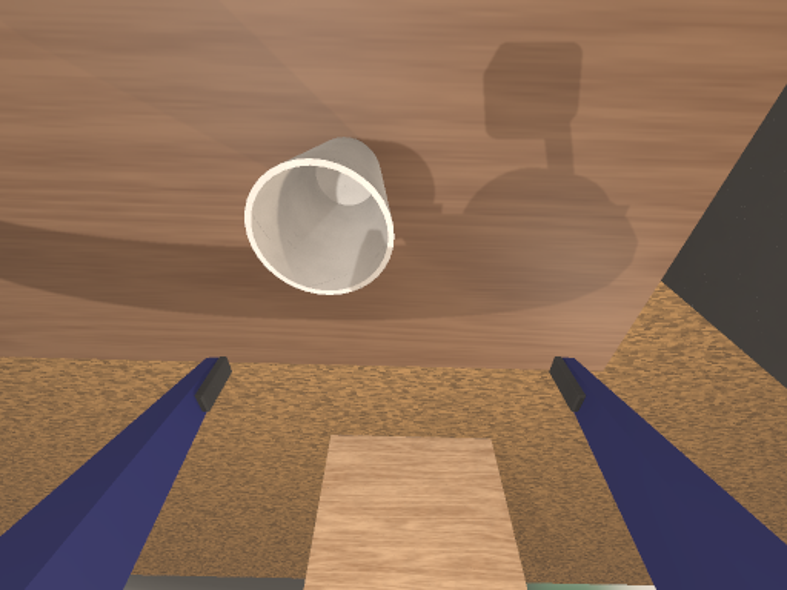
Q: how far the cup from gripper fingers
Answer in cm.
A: 16.1
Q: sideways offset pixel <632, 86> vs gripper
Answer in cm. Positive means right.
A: 15.8
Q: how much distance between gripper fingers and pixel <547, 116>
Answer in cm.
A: 21.7
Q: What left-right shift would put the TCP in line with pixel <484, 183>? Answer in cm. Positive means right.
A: 7.3
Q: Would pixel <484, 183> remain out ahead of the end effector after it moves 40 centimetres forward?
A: Nope
